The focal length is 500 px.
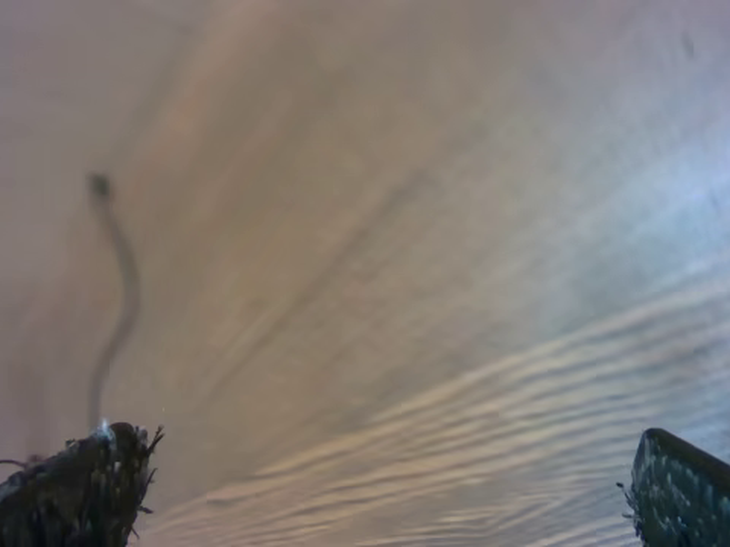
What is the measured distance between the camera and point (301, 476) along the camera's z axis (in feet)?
1.201

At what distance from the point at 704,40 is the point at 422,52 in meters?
0.148

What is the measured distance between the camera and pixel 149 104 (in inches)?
20.24

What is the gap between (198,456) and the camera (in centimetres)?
46.3

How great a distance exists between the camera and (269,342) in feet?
1.281

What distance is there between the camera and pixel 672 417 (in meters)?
0.202

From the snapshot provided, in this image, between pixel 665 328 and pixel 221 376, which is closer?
pixel 665 328

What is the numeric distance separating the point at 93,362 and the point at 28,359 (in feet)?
0.872

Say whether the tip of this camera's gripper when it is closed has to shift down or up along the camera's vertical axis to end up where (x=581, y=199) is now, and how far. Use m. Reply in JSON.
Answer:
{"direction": "up", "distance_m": 0.070}

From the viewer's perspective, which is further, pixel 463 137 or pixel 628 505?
pixel 463 137

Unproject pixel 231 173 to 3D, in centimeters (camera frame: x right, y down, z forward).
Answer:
(-11.1, -8.4, 42.4)

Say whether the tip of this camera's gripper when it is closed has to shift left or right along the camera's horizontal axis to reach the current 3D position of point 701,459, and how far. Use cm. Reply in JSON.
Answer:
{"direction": "right", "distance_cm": 4.8}

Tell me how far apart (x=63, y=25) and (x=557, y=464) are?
484 mm

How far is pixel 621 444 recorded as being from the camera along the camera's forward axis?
8.53 inches

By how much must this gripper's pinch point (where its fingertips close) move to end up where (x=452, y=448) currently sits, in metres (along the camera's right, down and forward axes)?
(0.044, 0.065, 0.183)

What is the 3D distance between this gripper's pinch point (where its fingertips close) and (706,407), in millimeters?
169

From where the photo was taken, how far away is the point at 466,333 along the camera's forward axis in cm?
27.1

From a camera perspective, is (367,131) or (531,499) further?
(367,131)

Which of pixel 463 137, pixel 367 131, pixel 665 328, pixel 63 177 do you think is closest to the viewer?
pixel 665 328

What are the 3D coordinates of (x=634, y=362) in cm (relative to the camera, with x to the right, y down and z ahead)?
(12.1, 4.0, 21.2)

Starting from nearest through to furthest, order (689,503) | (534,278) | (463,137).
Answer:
(689,503) < (534,278) < (463,137)

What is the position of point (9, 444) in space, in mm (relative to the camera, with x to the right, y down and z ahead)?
(-601, 291, 872)

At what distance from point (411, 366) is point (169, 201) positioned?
323 mm

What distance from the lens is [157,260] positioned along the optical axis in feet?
1.688

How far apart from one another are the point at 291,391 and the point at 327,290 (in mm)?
86

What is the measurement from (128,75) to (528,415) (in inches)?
18.19

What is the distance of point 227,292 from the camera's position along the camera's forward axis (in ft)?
1.409
